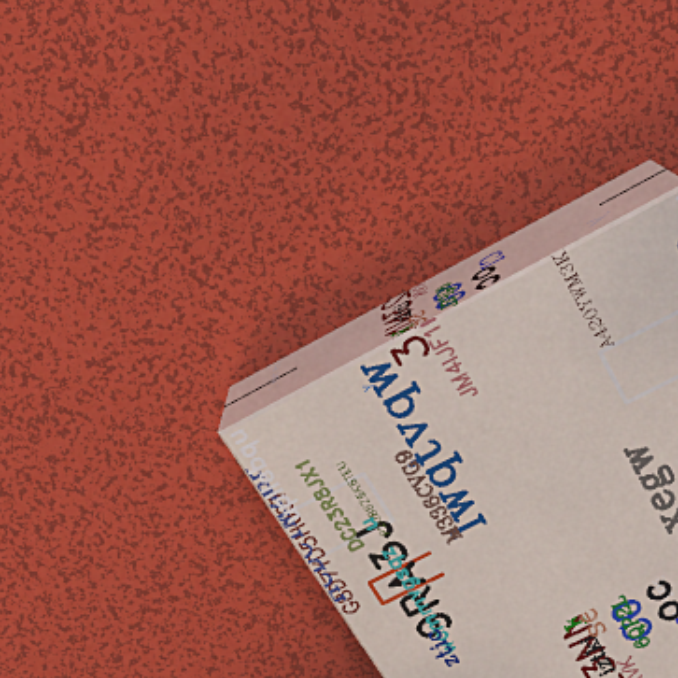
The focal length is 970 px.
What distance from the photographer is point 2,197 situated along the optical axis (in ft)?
0.672

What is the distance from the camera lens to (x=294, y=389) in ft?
0.644

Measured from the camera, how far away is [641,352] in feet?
0.627

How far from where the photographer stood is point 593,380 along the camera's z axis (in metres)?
0.193

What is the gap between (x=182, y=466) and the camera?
8.96 inches

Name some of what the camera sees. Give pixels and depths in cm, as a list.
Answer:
- box (579,510): 20.4 cm

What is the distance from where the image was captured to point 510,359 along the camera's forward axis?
192 millimetres

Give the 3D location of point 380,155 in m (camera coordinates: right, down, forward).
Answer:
(0.009, -0.038, 0.202)

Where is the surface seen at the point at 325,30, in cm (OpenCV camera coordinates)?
(-0.3, -6.2, 19.3)

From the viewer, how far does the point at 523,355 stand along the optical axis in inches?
7.54

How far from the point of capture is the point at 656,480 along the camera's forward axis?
20.1 centimetres
